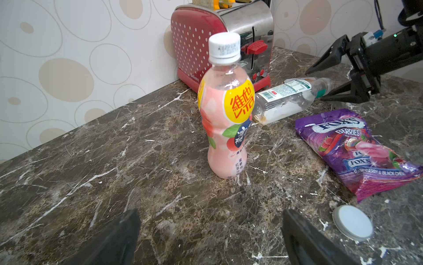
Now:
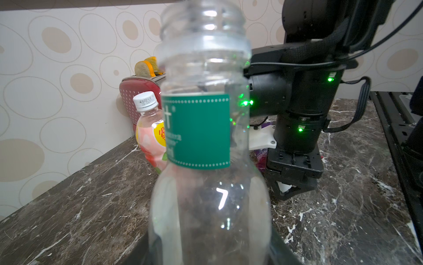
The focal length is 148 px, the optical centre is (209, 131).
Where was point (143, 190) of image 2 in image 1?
[185, 148]
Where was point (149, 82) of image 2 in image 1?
[212, 16]
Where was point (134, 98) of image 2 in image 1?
[211, 40]
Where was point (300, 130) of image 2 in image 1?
out of view
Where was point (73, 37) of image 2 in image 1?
out of view
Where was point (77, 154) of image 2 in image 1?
[122, 89]
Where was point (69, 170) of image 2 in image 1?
[115, 103]
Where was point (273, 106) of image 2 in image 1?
moved
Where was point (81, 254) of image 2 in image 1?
[126, 193]
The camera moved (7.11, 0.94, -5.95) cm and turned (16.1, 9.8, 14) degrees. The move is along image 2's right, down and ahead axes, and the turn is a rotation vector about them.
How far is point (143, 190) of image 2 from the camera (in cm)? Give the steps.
Match in image 1: (185, 148)
Lens distortion: small, but non-square pixels can throw off triangulation
Depth ~ 34.9 cm
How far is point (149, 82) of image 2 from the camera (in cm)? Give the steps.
Match in image 1: (212, 16)
Lens distortion: small, but non-square pixels can throw off triangulation
Depth ~ 38.5 cm
